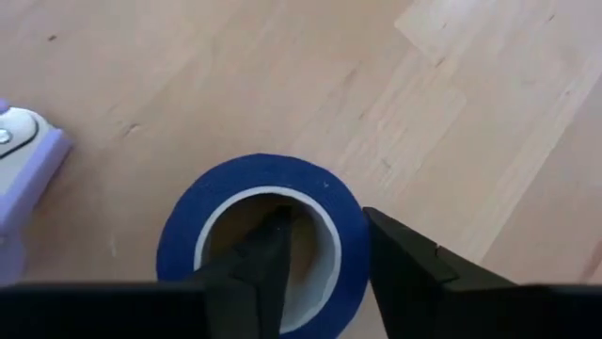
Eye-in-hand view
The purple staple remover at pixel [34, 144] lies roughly 0.088 m from the fingertips.
